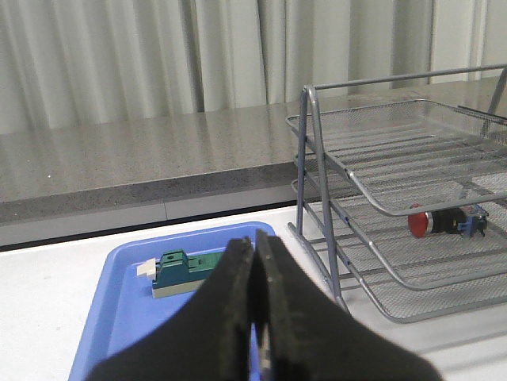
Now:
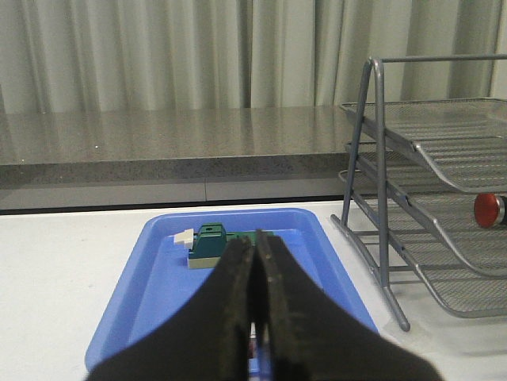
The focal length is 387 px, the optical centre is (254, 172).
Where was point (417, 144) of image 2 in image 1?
[351, 171]
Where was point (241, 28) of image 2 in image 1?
[186, 33]
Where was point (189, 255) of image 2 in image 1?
[153, 286]
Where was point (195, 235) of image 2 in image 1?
[157, 264]
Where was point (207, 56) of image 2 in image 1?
[155, 64]
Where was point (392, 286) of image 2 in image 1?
[344, 293]
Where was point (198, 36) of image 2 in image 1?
[143, 45]
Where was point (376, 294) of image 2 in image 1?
hidden
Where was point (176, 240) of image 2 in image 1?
[139, 273]
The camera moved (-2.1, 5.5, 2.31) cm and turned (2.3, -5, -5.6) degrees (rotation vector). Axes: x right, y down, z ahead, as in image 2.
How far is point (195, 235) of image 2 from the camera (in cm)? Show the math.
Match in image 1: (157, 264)
Lens distortion: small
Without the rotation = (157, 264) rotated by (-2.3, 5, 5.6) degrees = (182, 270)
Shift in y = 270 - 235 = 35 px
Pixels from centre = 270 - 172 = 98 px
Depth = (focal length · move down - pixels from centre · move ahead) / shift = (387 · 5.5 - 98 · 2.31) / 35 = (2128.5 - 226.38) / 35 = 1902.12 / 35 = 54.3 cm
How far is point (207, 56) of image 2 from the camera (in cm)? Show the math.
Match in image 1: (155, 64)
Lens distortion: small
Without the rotation = (155, 64) rotated by (-2.3, 5, 5.6) degrees = (201, 75)
Shift in y = 75 - 56 = 19 px
Pixels from centre = 75 - 172 = -97 px
Depth = (focal length · move down - pixels from centre · move ahead) / shift = (387 · 5.5 - (-97) · 2.31) / 19 = (2128.5 - (-224.07)) / 19 = 2352.57 / 19 = 123.8 cm
